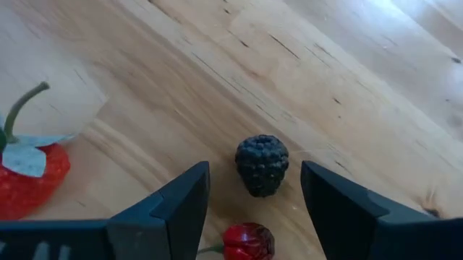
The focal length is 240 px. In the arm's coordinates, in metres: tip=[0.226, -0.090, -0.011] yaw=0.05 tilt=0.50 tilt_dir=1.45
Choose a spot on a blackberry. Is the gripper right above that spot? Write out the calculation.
Blackberry: pixel (262, 165)
Going straight down, the gripper lands at: (258, 171)
Error right in the picture ≈ -0.001 m
Error up in the picture ≈ 0.003 m
Picture right, in the arm's axes = (cos(yaw), sin(yaw)) = (cos(0.05), sin(0.05)) = (0.999, 0.050)
Picture up, in the arm's axes = (-sin(yaw), cos(yaw)) = (-0.050, 0.999)
Move = error right × picture right + error up × picture up = -0.001 × (0.999, 0.050) + 0.003 × (-0.050, 0.999) = (-0.001, 0.003) m
Target = tip + move = (0.226, -0.090) + (-0.001, 0.003) = (0.225, -0.087) m
Distance to move = √((-0.001)² + 0.003²) = 0.003 m
Lined up (within 0.02 m)? 0.003 < 0.02, so yes
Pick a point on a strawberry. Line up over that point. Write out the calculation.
Strawberry: pixel (29, 173)
Going straight down, the gripper lands at: (258, 171)
Error right in the picture ≈ -0.081 m
Error up in the picture ≈ 0.001 m
Picture right, in the arm's axes = (cos(yaw), sin(yaw)) = (cos(0.05), sin(0.05)) = (0.999, 0.050)
Picture up, in the arm's axes = (-sin(yaw), cos(yaw)) = (-0.050, 0.999)
Move = error right × picture right + error up × picture up = -0.081 × (0.999, 0.050) + 0.001 × (-0.050, 0.999) = (-0.081, -0.003) m
Target = tip + move = (0.226, -0.090) + (-0.081, -0.003) = (0.145, -0.093) m
Distance to move = √((-0.081)² + (-0.003)²) = 0.081 m
Lined up already (within 0.02 m)? 0.081 ≥ 0.02, so no
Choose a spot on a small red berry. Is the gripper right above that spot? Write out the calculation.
Small red berry: pixel (247, 242)
Going straight down, the gripper lands at: (258, 171)
Error right in the picture ≈ -0.006 m
Error up in the picture ≈ -0.029 m
Picture right, in the arm's axes = (cos(yaw), sin(yaw)) = (cos(0.05), sin(0.05)) = (0.999, 0.050)
Picture up, in the arm's axes = (-sin(yaw), cos(yaw)) = (-0.050, 0.999)
Move = error right × picture right + error up × picture up = -0.006 × (0.999, 0.050) + (-0.029) × (-0.050, 0.999) = (-0.005, -0.029) m
Target = tip + move = (0.226, -0.090) + (-0.005, -0.029) = (0.221, -0.119) m
Distance to move = √((-0.005)² + (-0.029)²) = 0.029 m
Lined up (within 0.02 m)? 0.029 ≥ 0.02, so no
